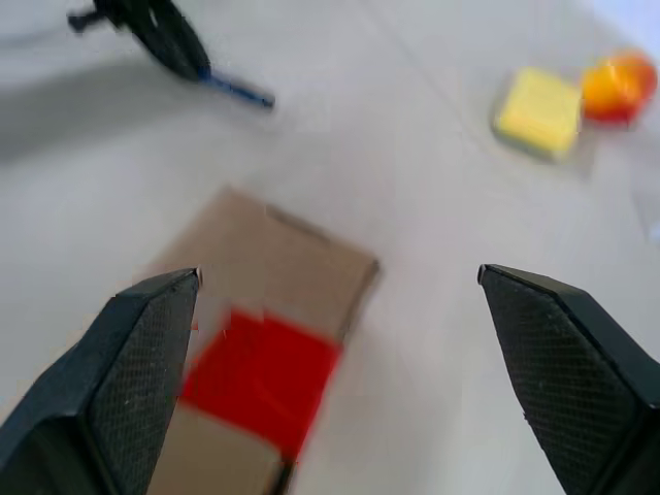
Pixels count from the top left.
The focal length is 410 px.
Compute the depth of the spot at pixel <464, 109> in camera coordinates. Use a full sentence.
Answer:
From the viewpoint of this photo, the spot at pixel <464, 109> is 395 mm away.
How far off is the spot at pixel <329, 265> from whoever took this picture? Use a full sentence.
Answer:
The camera sees the spot at pixel <329, 265> at a depth of 186 mm.
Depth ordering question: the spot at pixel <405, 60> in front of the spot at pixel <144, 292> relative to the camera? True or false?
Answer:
false
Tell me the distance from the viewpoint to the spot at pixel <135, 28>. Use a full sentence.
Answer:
Measured from the camera, the spot at pixel <135, 28> is 295 mm away.
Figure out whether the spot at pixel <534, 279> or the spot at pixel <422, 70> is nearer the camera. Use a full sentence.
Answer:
Checking the spot at pixel <422, 70> against the spot at pixel <534, 279>, the one with less depth is the spot at pixel <534, 279>.
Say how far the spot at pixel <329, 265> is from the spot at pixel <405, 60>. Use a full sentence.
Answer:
distance from the spot at pixel <329, 265> to the spot at pixel <405, 60> is roughly 332 mm
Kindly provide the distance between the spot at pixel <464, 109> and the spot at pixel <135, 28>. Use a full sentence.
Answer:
The straight-line distance between the spot at pixel <464, 109> and the spot at pixel <135, 28> is 294 mm.
